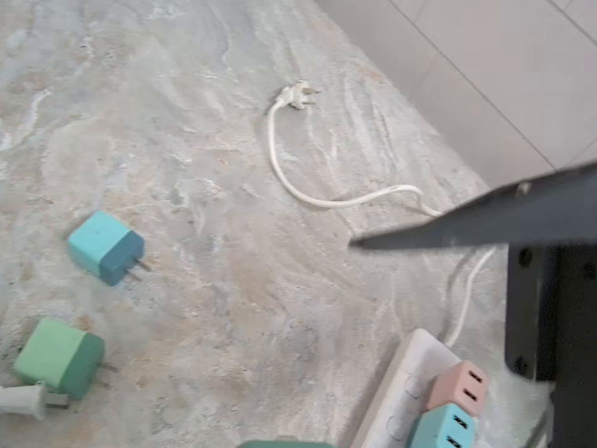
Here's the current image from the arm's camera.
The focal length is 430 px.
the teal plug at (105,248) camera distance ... 13.3 inches
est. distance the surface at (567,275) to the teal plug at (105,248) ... 12.1 inches
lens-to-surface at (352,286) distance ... 17.5 inches
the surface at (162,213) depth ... 16.1 inches
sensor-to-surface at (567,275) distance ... 6.3 inches
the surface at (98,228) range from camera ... 13.6 inches
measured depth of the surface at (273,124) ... 21.0 inches
